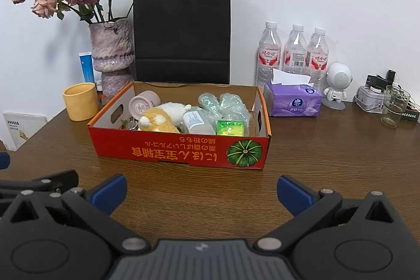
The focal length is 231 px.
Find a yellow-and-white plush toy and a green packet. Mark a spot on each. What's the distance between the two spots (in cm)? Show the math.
Yellow-and-white plush toy: at (159, 121), depth ≈ 42.6 cm
Green packet: at (230, 128), depth ≈ 41.8 cm
Difference in the image plane ≈ 13.2 cm
Depth difference = 42.6 − 41.8 = 0.8 cm
Straight-line distance = √(difference in the image plane² + depth difference²) = √(13.2² + 0.8²) = 13.2 cm
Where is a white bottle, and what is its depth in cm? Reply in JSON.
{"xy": [198, 122], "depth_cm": 40.9}
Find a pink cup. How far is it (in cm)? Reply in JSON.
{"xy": [142, 102], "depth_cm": 47.0}
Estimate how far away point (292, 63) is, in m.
0.60
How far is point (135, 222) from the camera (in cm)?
30.0
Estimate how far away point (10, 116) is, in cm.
97.4
